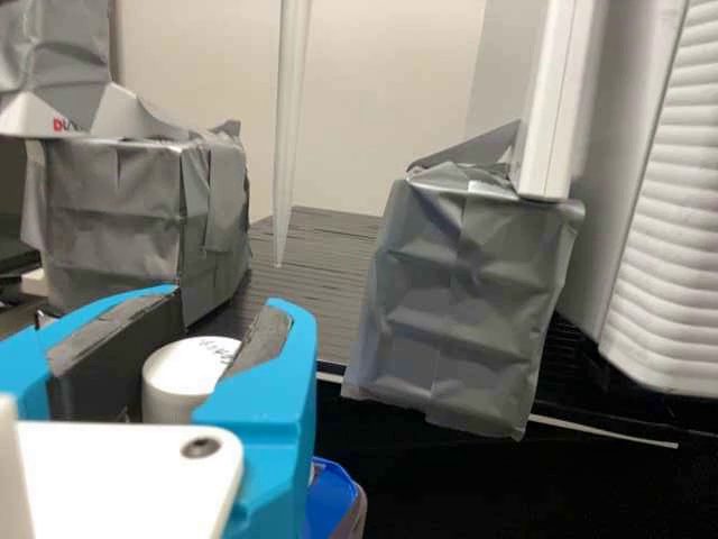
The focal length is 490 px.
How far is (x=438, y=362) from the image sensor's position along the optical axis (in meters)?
0.248

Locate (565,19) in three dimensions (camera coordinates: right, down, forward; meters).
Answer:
(0.085, -0.103, 0.203)

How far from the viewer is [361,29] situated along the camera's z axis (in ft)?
2.371

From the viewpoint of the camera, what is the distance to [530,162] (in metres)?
0.207

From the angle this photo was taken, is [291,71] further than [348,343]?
No

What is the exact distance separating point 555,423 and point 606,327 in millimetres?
71

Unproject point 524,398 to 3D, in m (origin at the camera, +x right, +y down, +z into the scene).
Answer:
(0.082, 0.063, 0.243)

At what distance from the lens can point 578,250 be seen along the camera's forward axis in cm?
27.1

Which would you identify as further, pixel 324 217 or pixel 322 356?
pixel 324 217

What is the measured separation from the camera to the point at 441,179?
22.7 centimetres

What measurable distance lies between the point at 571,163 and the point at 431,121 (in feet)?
1.812

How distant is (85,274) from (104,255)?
0.064ft

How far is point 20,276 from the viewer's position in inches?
13.48

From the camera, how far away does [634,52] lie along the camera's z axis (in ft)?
0.767

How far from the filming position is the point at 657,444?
267 mm

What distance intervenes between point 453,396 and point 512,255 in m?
0.080

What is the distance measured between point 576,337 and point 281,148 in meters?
0.204

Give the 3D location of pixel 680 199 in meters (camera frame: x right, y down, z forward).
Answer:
(0.127, -0.028, 0.195)

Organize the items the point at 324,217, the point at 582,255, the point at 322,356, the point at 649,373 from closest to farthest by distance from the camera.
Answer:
1. the point at 649,373
2. the point at 582,255
3. the point at 322,356
4. the point at 324,217

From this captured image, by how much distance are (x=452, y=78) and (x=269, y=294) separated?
476 millimetres

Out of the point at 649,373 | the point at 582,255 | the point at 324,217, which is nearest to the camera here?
the point at 649,373

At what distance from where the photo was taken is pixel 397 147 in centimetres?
75.2

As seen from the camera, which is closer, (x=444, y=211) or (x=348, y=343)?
(x=444, y=211)
